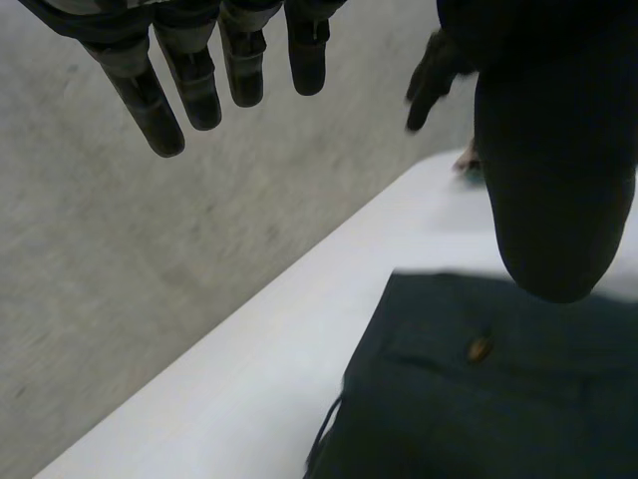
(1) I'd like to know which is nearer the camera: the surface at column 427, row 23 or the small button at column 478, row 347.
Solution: The small button at column 478, row 347
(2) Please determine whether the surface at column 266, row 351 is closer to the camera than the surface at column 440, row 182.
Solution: Yep
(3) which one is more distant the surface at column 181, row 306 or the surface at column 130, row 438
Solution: The surface at column 181, row 306
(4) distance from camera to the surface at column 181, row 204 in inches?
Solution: Around 24.2 inches
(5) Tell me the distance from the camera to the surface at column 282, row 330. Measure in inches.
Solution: Around 20.2 inches
